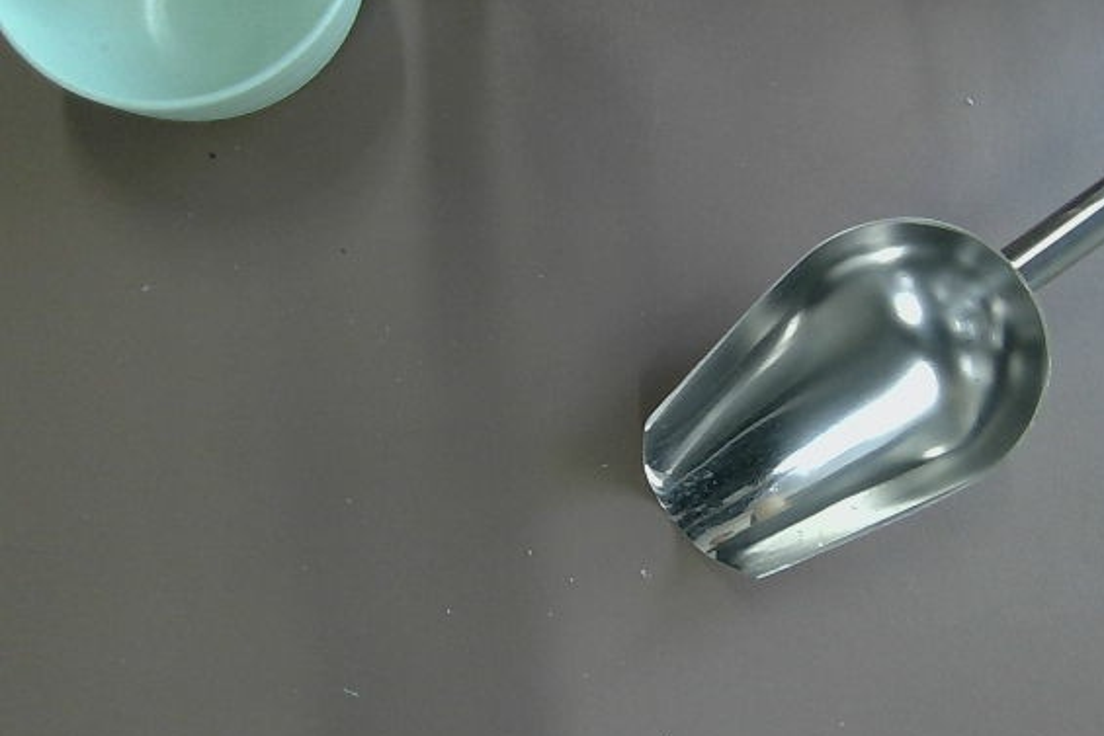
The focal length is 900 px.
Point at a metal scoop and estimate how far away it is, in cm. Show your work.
Pixel: (860, 391)
Edges: (912, 218), (1021, 437)
Size in pixels = √((1021 − 912)² + (437 − 218)²) = 245 px
True size ≈ 8.5 cm
Depth = focal length × true size ÷ size in pixels = 900 × 8.5 ÷ 245 = 31.2 cm
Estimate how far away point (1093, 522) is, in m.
0.345
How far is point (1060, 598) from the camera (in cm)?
34.3
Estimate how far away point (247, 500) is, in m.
0.346
